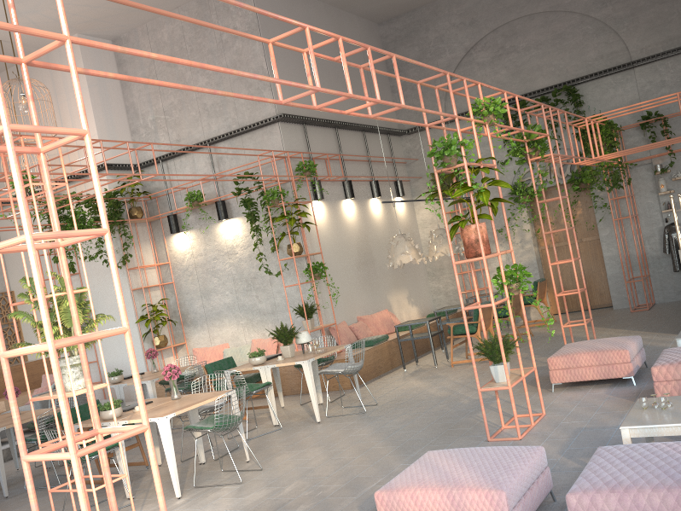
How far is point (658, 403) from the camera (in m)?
5.51
